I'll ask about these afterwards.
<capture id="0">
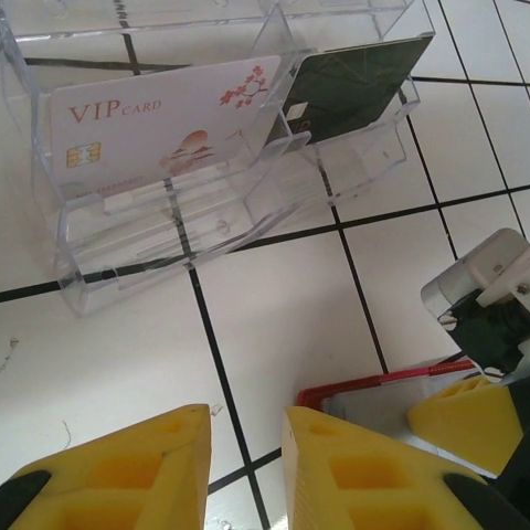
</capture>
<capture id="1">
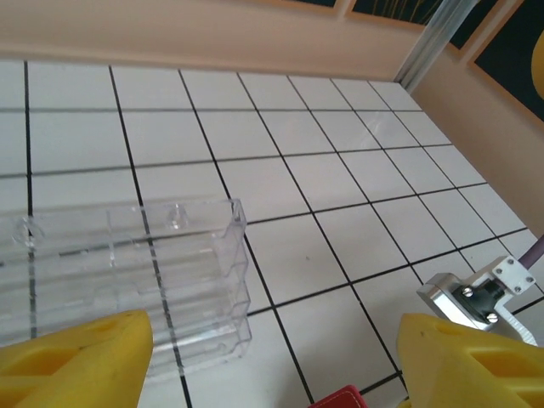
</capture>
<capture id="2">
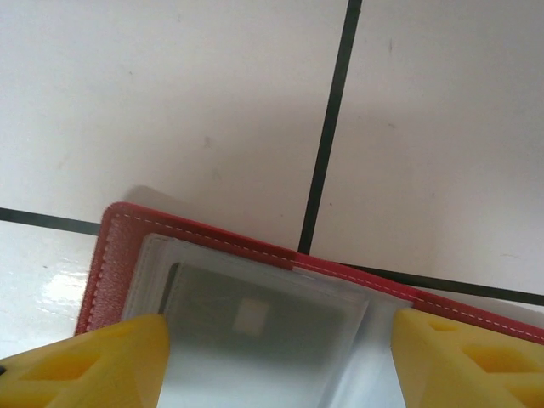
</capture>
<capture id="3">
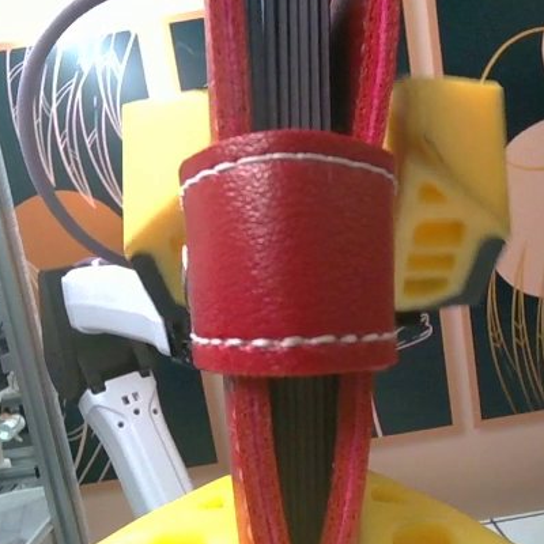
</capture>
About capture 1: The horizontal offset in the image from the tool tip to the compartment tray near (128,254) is 5.4 inches to the left.
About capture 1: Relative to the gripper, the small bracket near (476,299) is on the right.
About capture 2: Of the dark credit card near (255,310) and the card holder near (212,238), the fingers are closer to the dark credit card.
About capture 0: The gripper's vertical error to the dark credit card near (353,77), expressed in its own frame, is 2.4 inches up.
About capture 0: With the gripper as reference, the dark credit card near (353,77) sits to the right.
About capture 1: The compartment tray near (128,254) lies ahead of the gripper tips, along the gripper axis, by 7.7 inches.
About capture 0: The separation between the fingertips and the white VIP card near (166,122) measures 4.1 inches.
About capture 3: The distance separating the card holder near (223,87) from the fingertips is 2.7 inches.
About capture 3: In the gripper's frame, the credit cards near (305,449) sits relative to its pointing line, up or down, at 1.1 inches up.
